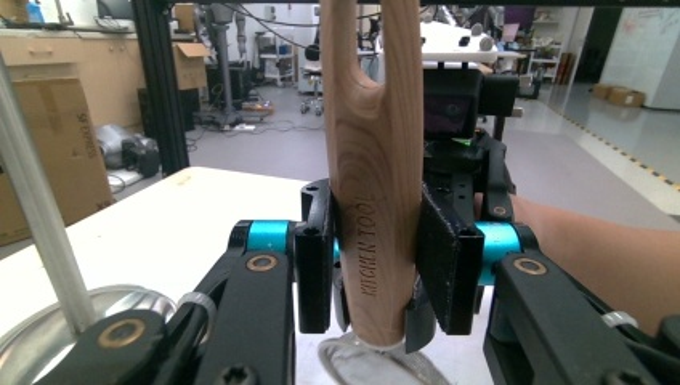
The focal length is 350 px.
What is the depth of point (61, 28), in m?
2.43
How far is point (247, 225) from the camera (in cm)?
8.8
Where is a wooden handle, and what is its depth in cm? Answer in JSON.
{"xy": [374, 111], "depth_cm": 8.1}
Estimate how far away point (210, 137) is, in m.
3.09
